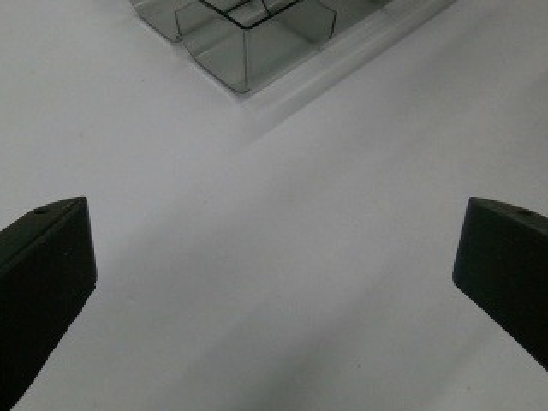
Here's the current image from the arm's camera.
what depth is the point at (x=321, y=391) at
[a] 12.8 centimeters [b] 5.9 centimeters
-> [a] 12.8 centimeters
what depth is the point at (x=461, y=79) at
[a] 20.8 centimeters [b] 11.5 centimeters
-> [a] 20.8 centimeters
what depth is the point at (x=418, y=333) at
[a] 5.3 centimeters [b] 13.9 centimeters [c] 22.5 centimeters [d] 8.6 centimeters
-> [b] 13.9 centimeters
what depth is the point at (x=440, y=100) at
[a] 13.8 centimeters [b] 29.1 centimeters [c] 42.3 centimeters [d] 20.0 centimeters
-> [d] 20.0 centimeters
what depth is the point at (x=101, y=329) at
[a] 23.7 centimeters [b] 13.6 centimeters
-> [b] 13.6 centimeters
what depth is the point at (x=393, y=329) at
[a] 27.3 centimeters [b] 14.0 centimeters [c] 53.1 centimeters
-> [b] 14.0 centimeters
